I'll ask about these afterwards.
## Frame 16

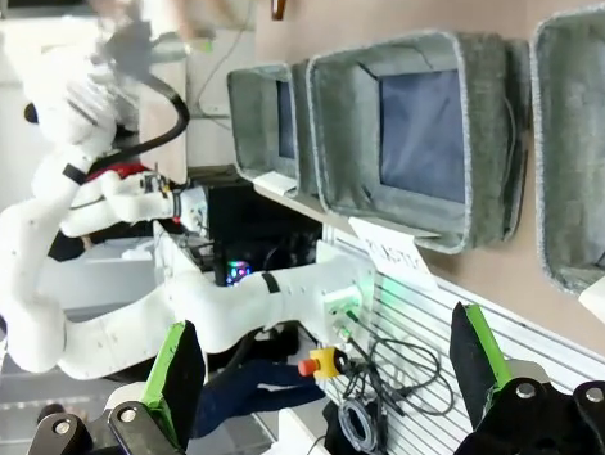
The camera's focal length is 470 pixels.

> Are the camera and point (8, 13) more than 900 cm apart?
No.
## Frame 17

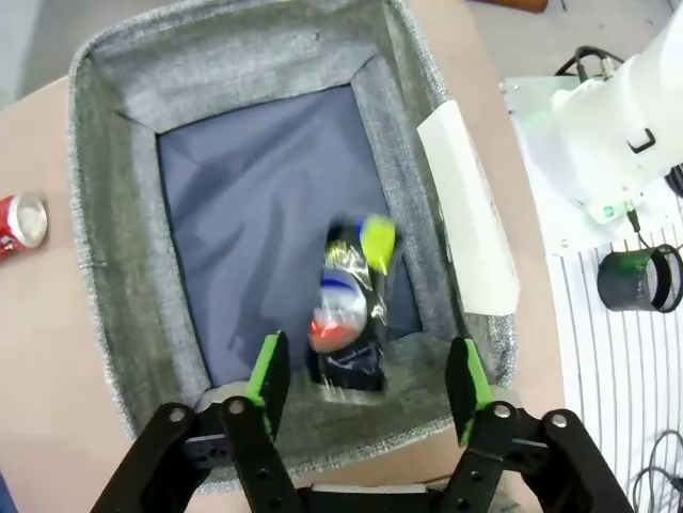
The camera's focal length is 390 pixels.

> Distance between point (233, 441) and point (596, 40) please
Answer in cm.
187.9
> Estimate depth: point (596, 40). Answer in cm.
121.3
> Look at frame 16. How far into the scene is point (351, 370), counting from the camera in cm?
102.1
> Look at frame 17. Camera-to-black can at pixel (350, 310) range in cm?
22.2
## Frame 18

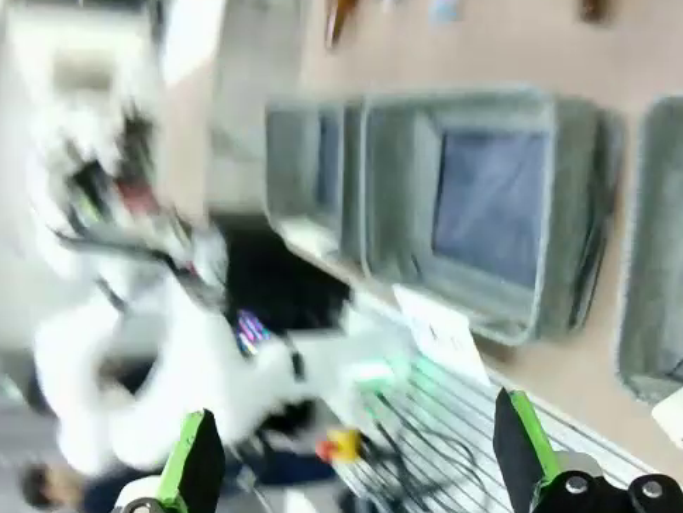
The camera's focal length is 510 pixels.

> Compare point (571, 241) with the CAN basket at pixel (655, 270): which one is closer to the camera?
CAN basket at pixel (655, 270)
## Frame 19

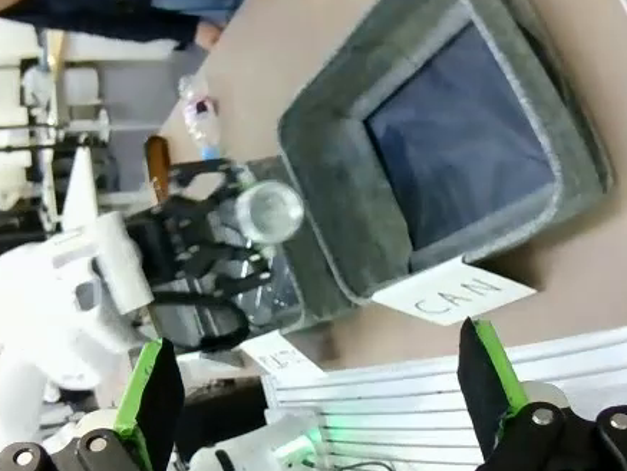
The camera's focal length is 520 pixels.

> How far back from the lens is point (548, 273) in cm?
43.5
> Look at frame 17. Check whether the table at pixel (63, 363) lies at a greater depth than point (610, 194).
No.
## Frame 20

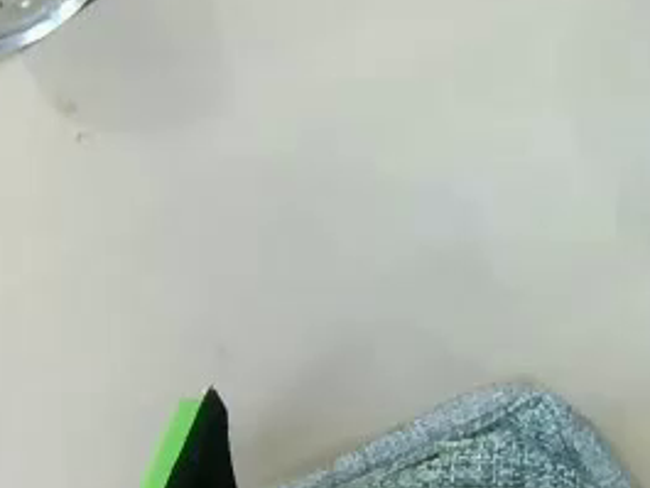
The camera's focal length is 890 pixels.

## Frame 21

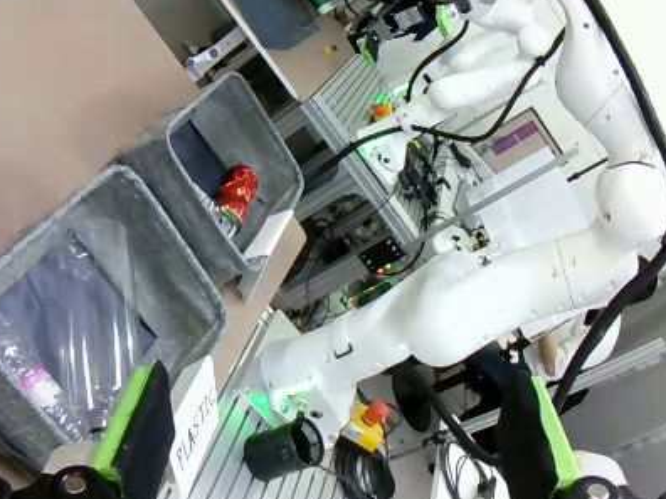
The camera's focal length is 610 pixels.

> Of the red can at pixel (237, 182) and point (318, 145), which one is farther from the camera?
point (318, 145)
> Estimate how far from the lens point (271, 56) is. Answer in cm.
185.0
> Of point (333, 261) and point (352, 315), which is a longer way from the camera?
point (333, 261)
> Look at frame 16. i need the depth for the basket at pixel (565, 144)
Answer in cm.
35.1
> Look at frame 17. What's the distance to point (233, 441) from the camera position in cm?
8.5
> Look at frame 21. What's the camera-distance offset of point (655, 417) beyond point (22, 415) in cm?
230.3
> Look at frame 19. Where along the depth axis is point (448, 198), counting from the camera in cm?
51.5
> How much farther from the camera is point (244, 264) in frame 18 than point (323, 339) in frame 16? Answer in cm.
102.3
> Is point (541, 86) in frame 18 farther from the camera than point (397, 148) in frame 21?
No.
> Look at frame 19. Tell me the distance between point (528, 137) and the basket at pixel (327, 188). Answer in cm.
23.3
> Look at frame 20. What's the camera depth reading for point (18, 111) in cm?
27.7
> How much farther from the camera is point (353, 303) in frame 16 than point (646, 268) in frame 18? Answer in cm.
63.3
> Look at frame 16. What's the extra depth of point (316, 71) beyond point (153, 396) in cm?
50.8
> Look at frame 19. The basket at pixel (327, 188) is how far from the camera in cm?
58.0
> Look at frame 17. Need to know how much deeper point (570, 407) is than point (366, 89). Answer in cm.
12.7
